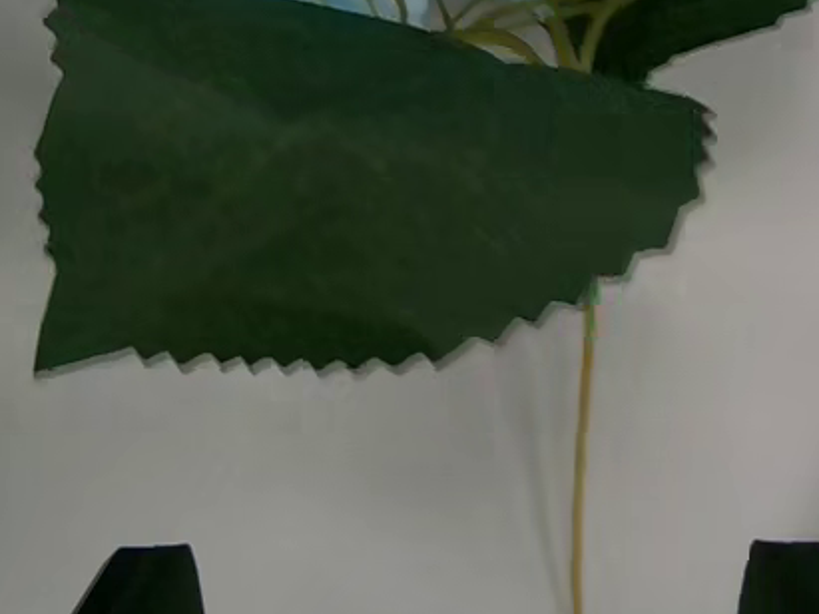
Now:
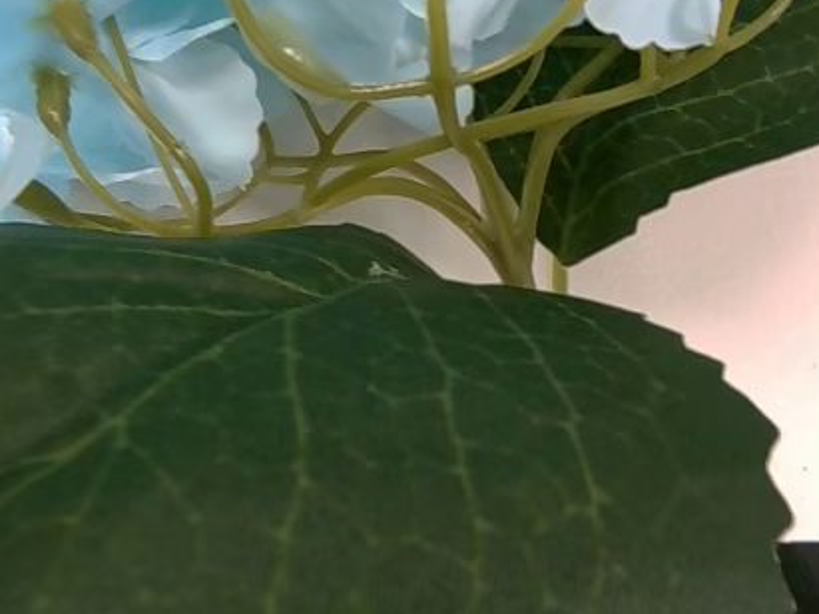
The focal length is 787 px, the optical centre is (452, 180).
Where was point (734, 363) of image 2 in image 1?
[712, 213]
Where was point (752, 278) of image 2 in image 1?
[730, 154]
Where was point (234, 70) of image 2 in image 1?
out of view
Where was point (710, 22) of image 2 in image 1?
out of view
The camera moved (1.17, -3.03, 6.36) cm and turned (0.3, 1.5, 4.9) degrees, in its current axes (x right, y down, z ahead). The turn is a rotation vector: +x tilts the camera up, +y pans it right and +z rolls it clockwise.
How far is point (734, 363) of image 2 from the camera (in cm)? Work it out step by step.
In image 1: (712, 213)
Lens distortion: small
Without the rotation = (712, 213) rotated by (-0.3, -1.5, -4.9) degrees = (691, 196)
Disparity in y = 196 − 363 = -167 px
Pixels from centre = 196 − 180 = 16 px
Depth = (focal length × move down − pixels from centre × move ahead) ÷ disparity = (787 × (-3.03) − 16 × 6.36) ÷ (-167) = (-2384.61 − 101.76) ÷ (-167) = -2486.37 ÷ (-167) = 14.9 cm
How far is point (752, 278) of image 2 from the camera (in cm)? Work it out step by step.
In image 1: (730, 154)
Lens distortion: small
Without the rotation = (730, 154) rotated by (-0.3, -1.5, -4.9) degrees = (704, 136)
Disparity in y = 136 − 278 = -142 px
Pixels from centre = 136 − 180 = -44 px
Depth = (focal length × move down − pixels from centre × move ahead) ÷ disparity = (787 × (-3.03) − (-44) × 6.36) ÷ (-142) = (-2384.61 − (-279.84)) ÷ (-142) = -2104.77 ÷ (-142) = 14.8 cm
